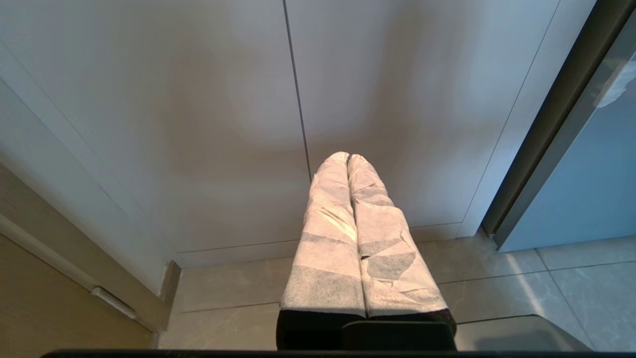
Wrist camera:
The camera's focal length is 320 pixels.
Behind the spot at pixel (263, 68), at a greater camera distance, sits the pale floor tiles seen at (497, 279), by 0.446 m.
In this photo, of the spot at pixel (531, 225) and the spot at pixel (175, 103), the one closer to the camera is the spot at pixel (175, 103).
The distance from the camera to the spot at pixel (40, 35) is 0.494 m.
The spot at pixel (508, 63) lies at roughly 0.633 m from the camera.
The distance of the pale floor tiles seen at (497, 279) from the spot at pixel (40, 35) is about 1.238 m.
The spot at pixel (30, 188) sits 0.538 m from the camera.
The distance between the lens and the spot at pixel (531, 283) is 1.015 m.
